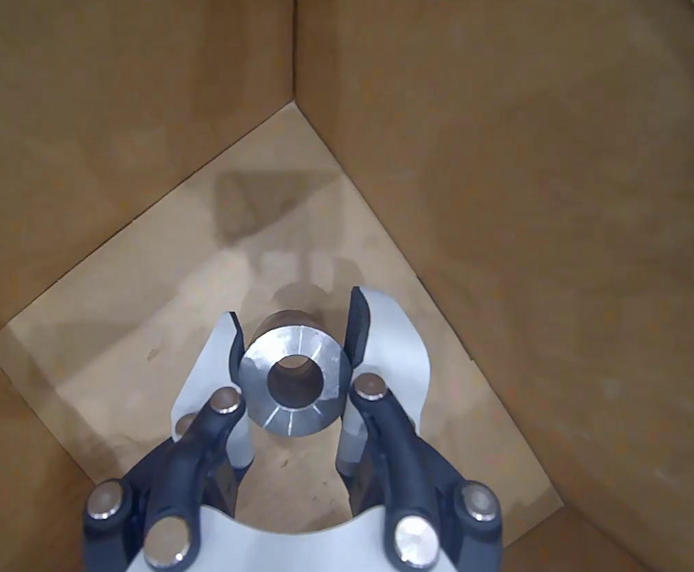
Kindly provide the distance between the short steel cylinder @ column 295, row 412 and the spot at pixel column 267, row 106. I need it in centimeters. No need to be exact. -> 14 centimeters
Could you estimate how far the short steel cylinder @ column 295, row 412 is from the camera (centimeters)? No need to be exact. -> 11 centimeters
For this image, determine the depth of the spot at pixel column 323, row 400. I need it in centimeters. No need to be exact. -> 11 centimeters
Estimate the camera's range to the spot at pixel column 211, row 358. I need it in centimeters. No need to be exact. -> 10 centimeters
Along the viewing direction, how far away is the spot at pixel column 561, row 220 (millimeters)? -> 82 millimeters
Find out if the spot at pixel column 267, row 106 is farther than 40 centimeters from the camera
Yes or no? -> no
